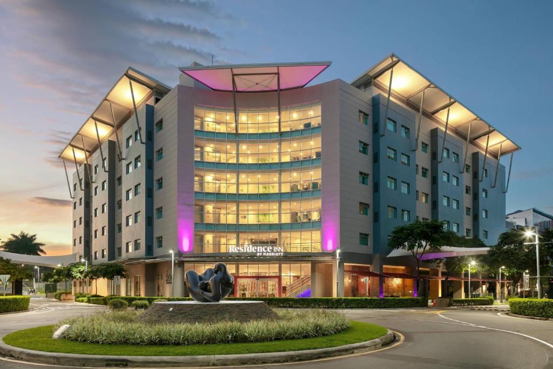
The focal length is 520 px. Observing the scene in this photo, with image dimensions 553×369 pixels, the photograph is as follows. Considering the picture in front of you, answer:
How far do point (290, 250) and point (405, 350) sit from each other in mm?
44010

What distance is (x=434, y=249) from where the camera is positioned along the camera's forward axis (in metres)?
59.2

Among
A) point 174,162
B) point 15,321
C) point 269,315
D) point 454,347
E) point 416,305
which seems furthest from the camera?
point 174,162

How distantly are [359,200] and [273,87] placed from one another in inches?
683

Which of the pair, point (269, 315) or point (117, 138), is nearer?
point (269, 315)

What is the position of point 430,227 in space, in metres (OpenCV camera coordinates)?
(16.84, 4.73, 56.56)

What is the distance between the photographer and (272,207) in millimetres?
62969

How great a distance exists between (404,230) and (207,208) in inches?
923

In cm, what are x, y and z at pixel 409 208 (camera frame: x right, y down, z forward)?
(1750, 314, 6812)

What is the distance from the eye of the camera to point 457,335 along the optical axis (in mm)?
22000

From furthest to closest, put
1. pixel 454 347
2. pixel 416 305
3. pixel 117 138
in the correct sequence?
pixel 117 138
pixel 416 305
pixel 454 347

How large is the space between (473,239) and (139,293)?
1888 inches

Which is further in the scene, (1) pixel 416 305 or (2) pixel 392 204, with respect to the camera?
(2) pixel 392 204

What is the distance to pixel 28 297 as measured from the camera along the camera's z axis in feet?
148

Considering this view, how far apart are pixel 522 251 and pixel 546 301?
12751mm

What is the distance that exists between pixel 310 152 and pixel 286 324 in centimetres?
4448

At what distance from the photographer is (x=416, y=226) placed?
5734 cm

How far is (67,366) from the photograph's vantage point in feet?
45.5

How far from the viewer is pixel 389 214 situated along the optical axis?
64.1m

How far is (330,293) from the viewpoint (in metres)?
59.0

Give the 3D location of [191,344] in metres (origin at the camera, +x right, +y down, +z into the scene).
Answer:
(-2.73, 5.16, 16.59)

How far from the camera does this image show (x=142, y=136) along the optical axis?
67500 millimetres
